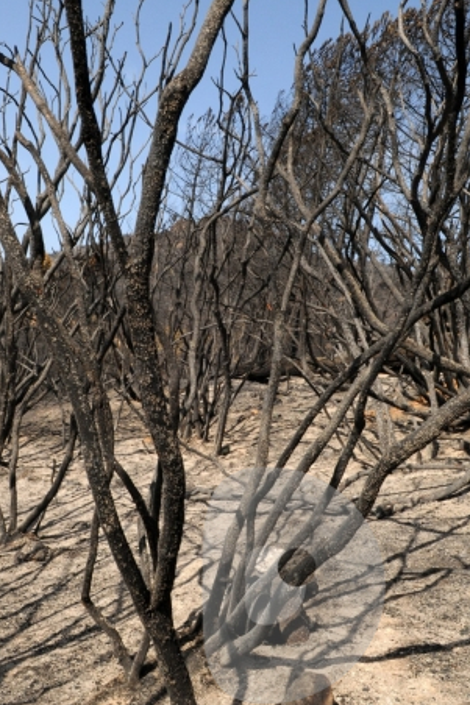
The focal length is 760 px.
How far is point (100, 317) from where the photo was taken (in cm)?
350

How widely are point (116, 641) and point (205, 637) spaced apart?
0.28 m

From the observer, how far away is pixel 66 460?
10.2 feet

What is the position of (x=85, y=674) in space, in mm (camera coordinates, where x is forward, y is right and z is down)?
(2095, -409, 878)

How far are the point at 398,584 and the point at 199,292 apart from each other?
2.58 metres

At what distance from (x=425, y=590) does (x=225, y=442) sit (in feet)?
9.60

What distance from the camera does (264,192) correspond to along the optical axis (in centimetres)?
197

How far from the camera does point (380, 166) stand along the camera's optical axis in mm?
2495

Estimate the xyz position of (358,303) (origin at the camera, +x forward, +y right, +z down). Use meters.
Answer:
(2.20, 0.35, -0.14)

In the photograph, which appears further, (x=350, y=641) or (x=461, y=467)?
(x=461, y=467)

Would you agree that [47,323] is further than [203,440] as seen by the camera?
No

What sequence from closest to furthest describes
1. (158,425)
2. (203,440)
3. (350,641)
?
(158,425) → (350,641) → (203,440)

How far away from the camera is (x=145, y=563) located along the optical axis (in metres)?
2.21

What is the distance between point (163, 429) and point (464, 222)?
141cm

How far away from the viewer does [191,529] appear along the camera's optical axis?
330cm

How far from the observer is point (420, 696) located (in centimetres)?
182

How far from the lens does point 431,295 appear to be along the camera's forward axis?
3.63 metres

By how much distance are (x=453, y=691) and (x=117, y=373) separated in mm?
3839

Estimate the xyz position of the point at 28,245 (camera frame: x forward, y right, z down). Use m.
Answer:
(3.27, -0.89, -0.46)

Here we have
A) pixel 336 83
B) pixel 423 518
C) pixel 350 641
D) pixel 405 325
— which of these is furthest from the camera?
pixel 423 518

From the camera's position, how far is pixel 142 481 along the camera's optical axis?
13.6 ft

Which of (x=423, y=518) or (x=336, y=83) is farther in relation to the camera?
(x=423, y=518)

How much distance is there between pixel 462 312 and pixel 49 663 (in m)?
2.49
